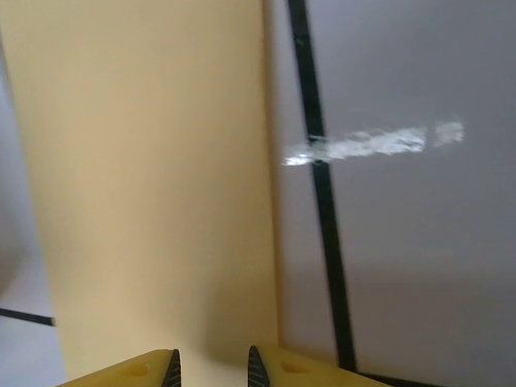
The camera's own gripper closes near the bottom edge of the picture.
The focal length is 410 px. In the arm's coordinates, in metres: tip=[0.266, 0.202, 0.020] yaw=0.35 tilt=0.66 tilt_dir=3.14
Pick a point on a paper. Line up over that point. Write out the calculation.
Paper: at (136, 152)
Spot straight below the gripper: (240, 347)
Gap right in the image ≈ -0.031 m
Gap up in the image ≈ 0.047 m
Image right, in the arm's axes = (cos(yaw), sin(yaw)) = (cos(0.35), sin(0.35)) = (0.939, 0.343)
Image up, in the arm's axes = (-sin(yaw), cos(yaw)) = (-0.343, 0.939)
Move = gap right × image right + gap up × image up = -0.031 × (0.939, 0.343) + 0.047 × (-0.343, 0.939) = (-0.045, 0.034) m
Goal = tip + move = (0.266, 0.202) + (-0.045, 0.034) = (0.221, 0.236) m
Distance to move = √((-0.045)² + 0.034²) = 0.056 m
Lined up to begin with (within 0.02 m)? 0.056 ≥ 0.02, so no
